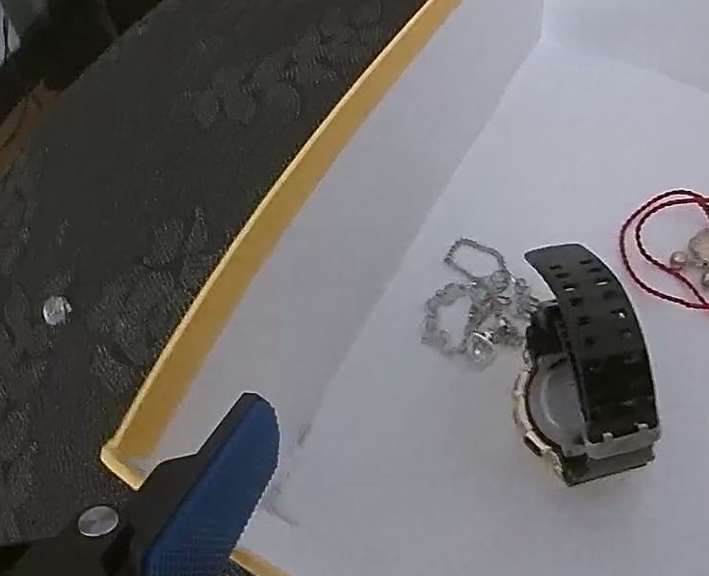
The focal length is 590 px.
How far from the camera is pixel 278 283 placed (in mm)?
171

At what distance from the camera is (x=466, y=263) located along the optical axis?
0.254 meters

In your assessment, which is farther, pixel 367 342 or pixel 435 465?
pixel 367 342

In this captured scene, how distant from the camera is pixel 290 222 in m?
0.164

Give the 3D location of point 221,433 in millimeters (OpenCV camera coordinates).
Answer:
(-24, 26, 101)

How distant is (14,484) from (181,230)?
0.505 feet

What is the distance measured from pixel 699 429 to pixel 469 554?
0.337 ft

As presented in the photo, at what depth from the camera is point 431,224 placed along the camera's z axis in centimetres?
26.6

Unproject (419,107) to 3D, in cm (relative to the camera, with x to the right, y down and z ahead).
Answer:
(2.3, -6.7, 21.1)

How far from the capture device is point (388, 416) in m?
0.227

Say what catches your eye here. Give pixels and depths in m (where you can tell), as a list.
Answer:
- small ring [56,310]
- box [319,149]: 0.164 m

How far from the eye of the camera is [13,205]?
32.4 cm

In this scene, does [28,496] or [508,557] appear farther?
[28,496]

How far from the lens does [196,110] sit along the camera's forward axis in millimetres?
335

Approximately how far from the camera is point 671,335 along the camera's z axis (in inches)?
8.69

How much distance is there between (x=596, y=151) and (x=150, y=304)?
23.2cm

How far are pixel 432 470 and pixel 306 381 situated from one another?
0.057 metres

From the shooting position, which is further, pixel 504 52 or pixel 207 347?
pixel 504 52
